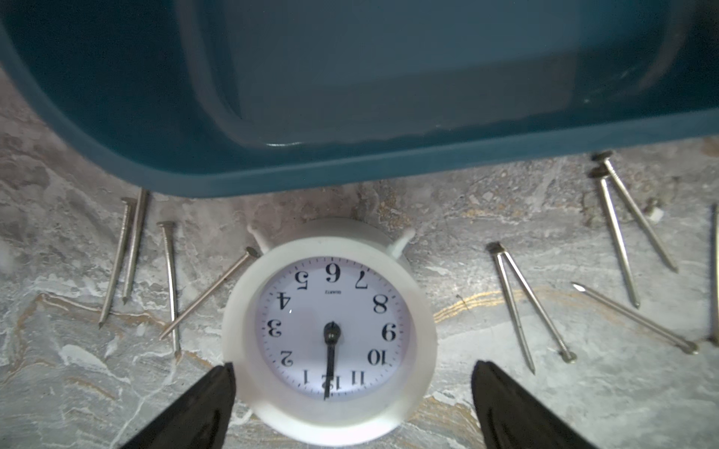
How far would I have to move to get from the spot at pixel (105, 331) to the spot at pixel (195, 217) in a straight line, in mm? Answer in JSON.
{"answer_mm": 87}
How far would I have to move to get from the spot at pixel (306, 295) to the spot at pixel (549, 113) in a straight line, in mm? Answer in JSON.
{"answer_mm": 134}
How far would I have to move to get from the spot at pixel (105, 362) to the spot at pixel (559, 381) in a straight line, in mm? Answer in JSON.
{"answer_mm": 266}
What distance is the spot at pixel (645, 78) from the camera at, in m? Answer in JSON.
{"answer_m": 0.113}
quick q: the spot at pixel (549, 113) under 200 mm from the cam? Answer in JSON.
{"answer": true}
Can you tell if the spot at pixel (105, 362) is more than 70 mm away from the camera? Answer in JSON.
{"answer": true}
